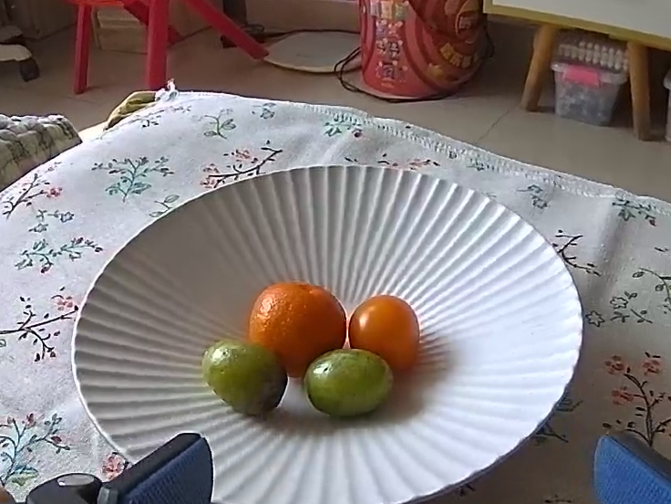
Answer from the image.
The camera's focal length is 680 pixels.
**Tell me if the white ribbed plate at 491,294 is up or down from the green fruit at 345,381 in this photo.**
up

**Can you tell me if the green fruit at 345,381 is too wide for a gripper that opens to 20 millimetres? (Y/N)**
Y

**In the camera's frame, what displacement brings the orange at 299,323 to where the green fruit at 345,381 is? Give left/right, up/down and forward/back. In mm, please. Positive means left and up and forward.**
(-19, -21, -14)

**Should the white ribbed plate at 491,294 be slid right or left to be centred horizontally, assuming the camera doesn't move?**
left

